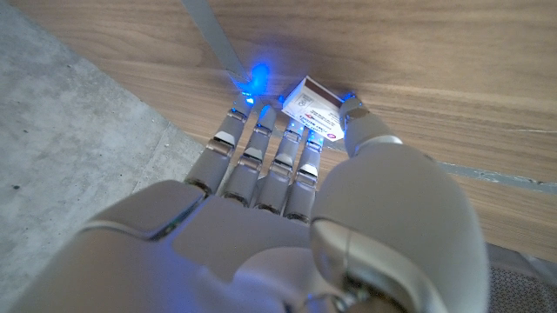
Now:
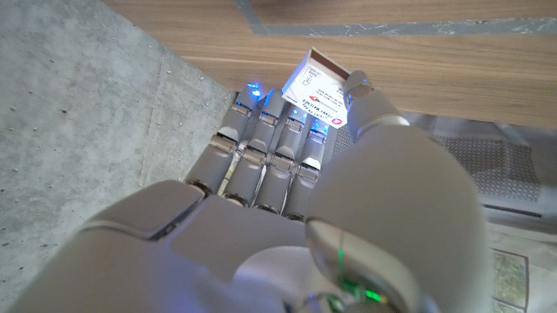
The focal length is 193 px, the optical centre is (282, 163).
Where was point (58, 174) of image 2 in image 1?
out of view
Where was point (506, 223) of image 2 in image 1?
out of view
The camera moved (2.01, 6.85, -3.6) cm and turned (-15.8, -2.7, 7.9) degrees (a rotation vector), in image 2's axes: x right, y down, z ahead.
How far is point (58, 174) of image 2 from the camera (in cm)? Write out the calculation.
Match in image 1: out of view, so can't triangulate
Depth by eye ≈ 27.4 cm
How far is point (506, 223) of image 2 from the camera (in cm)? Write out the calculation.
Match in image 1: out of view, so can't triangulate
Depth by eye ≈ 33.3 cm
